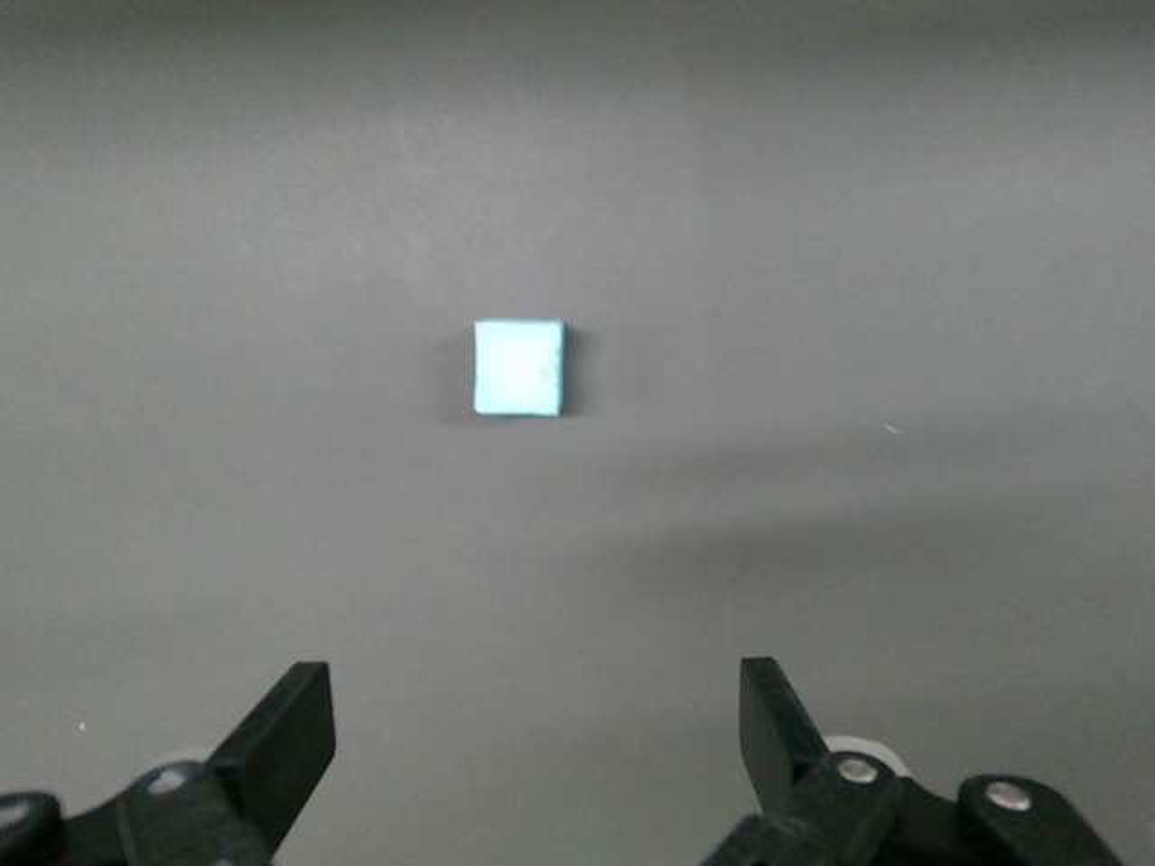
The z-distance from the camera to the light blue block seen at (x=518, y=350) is 49.6 centimetres.
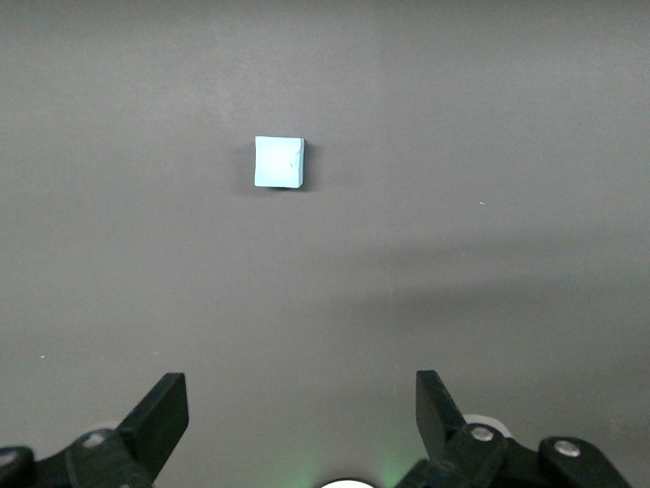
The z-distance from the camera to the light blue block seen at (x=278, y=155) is 51.3 centimetres.
